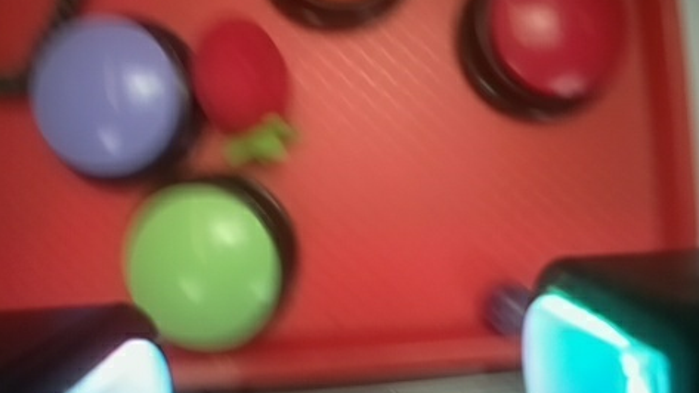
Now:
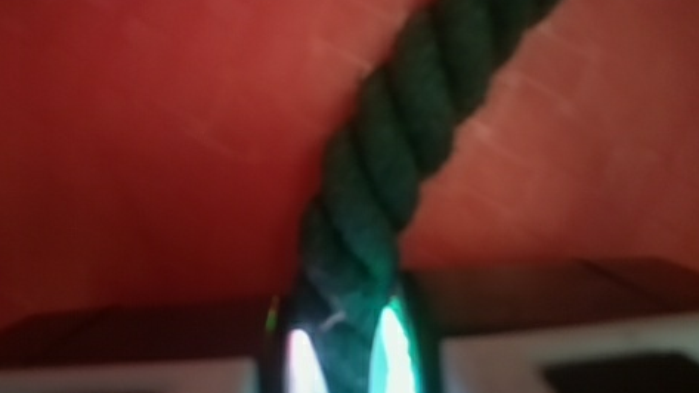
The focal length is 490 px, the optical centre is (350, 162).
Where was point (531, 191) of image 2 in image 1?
out of view
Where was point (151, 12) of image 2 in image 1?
out of view
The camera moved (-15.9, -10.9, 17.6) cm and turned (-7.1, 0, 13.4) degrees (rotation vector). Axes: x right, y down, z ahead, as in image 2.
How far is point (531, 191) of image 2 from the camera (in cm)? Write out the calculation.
Match in image 1: out of view, so can't triangulate
Depth by eye: about 6.8 cm
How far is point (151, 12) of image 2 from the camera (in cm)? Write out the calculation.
Match in image 1: out of view, so can't triangulate
Depth by eye: about 6.5 cm
